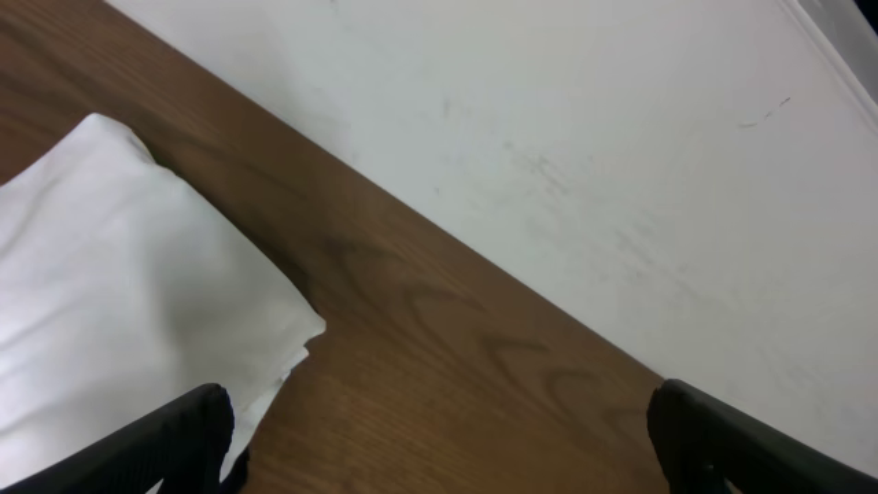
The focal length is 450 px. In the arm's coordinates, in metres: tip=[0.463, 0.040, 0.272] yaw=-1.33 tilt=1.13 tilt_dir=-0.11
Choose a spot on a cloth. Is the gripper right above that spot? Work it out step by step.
Cloth: at (151, 308)
Going straight down, the gripper lands at: (183, 480)
Gap right in the image ≈ -0.054 m
Gap up in the image ≈ 0.078 m
Image right, in the arm's axes = (cos(yaw), sin(yaw)) = (cos(-1.33), sin(-1.33)) = (0.238, -0.971)
Image up, in the arm's axes = (-sin(yaw), cos(yaw)) = (0.971, 0.238)
Move = gap right · image right + gap up · image up = -0.054 · (0.238, -0.971) + 0.078 · (0.971, 0.238) = (0.063, 0.071) m
Goal = tip + move = (0.463, 0.040) + (0.063, 0.071) = (0.526, 0.111) m
Length of the move = √(0.063² + 0.071²) = 0.095 m
Lined up (within 0.02 m)? 0.095 ≥ 0.02, so no
